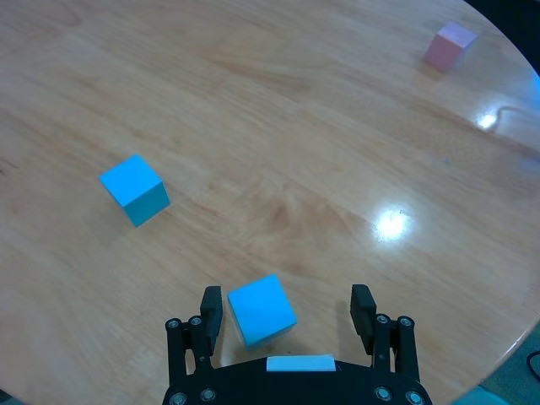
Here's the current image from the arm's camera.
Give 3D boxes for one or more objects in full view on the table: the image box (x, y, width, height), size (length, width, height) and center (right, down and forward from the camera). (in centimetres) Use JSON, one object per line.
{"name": "blue cube", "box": [100, 155, 70, 71], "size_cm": [3.3, 3.0, 3.1], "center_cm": [-9.1, -0.6, 22.7]}

